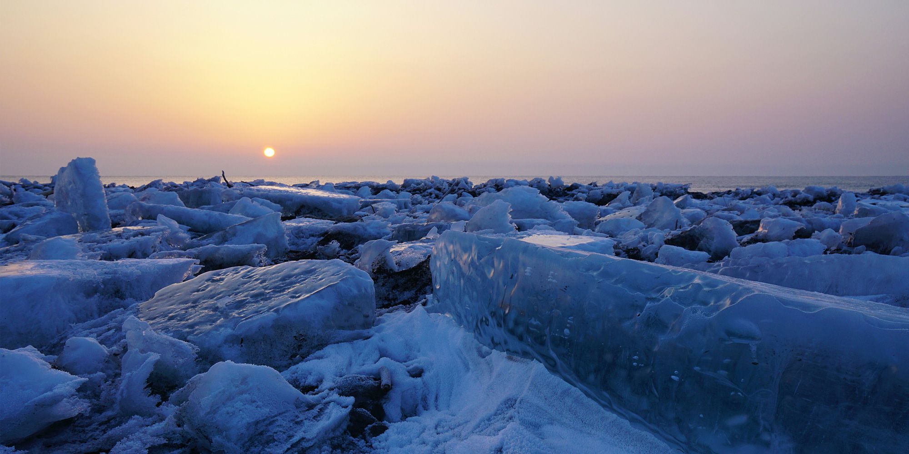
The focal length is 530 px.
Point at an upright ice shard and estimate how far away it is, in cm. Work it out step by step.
Position in the image: (82, 194)
Endpoints: (69, 161), (96, 229)
Size in the image = sqrt((96 - 69)^2 + (229 - 161)^2) = 73 px
Physical size ≈ 52.0 cm
Depth = focal length * physical size / size in the image = 530 * 52.0 / 73 = 377.5 cm
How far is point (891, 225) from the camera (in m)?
2.87
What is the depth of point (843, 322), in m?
1.21
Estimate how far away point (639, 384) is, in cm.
141.3
